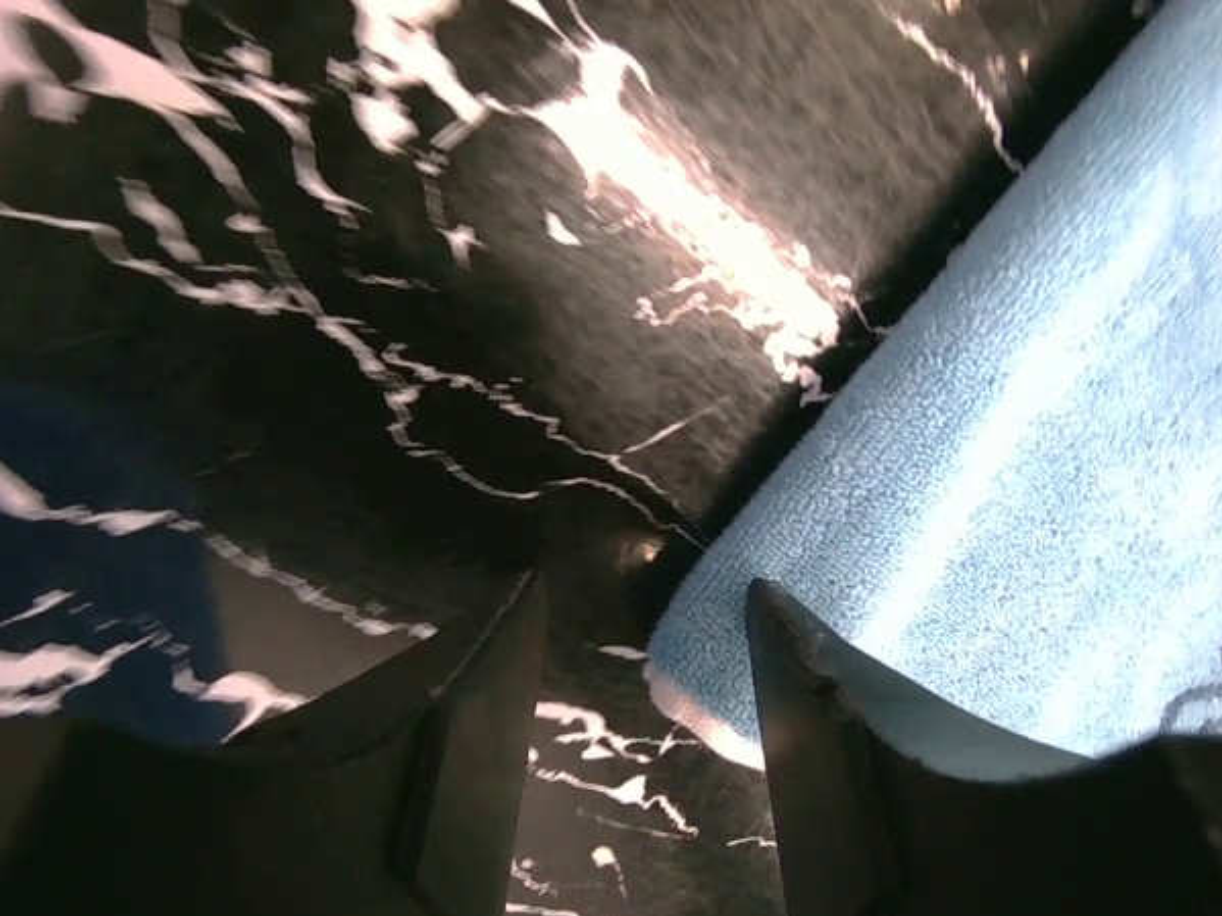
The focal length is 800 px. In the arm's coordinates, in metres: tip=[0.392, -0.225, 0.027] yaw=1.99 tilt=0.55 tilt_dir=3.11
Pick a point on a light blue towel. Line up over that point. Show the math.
Light blue towel: at (1045, 504)
Going straight down, the gripper lands at: (629, 570)
Gap right in the picture: about 0.089 m
Gap up in the picture: about 0.011 m
Picture right, in the arm's axes = (cos(yaw), sin(yaw)) = (cos(1.99), sin(1.99)) = (-0.407, 0.913)
Picture up, in the arm's axes = (-sin(yaw), cos(yaw)) = (-0.913, -0.407)
Move = gap right * picture right + gap up * picture up = 0.089 * (-0.407, 0.913) + 0.011 * (-0.913, -0.407) = (-0.046, 0.077) m
New position = tip + move = (0.392, -0.225) + (-0.046, 0.077) = (0.346, -0.148) m
Length of the move = sqrt((-0.046)^2 + 0.077^2) = 0.090 m
Lined up before moving (within 0.02 m)? 0.090 >= 0.02, so no
